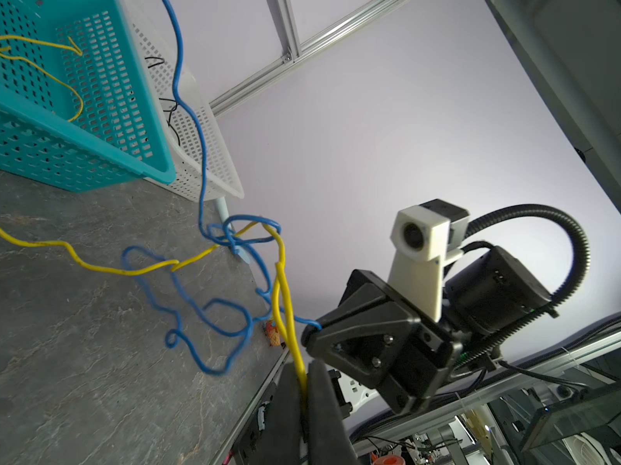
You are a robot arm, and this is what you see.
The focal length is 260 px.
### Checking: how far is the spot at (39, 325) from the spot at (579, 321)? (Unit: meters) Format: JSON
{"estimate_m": 1.033}

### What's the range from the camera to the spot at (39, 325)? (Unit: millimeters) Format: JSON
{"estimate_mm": 207}

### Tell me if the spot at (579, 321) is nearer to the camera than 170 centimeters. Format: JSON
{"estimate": true}

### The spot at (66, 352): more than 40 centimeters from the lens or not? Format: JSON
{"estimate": false}

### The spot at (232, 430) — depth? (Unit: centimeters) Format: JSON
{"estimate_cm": 38.3}

